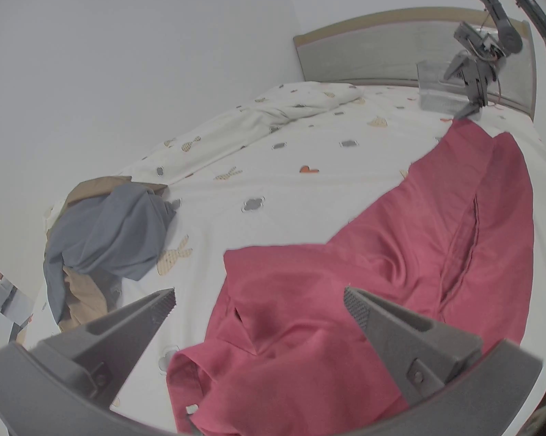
Question: What's the distance from my viewpoint to the surface at (226, 52), in meters? Tell me briefly.
Answer: Roughly 0.784 metres.

Question: Give me the range from the camera to the surface at (151, 239). Measure in meters. Tell me briefly.
Answer: 0.284 metres from the camera.

Question: Need depth of the surface at (288, 74) from the camera. Measure in meters. Answer in a sentence.
Answer: Its depth is about 1.086 metres.

Question: Measure the straight-line distance from the surface at (227, 59) to the surface at (201, 233). Measure in meters. Tell me briefly.
Answer: Around 1.116 metres, point to point.

Question: whats closer to the camera the surface at (108, 199) or the surface at (227, 59)
Answer in a sentence.
Answer: The surface at (108, 199) is nearer the lens.

Question: Judging from the image, how far is the surface at (108, 199) from the surface at (144, 201), in meters? Tell me briefly.
Answer: Roughly 0.081 metres.

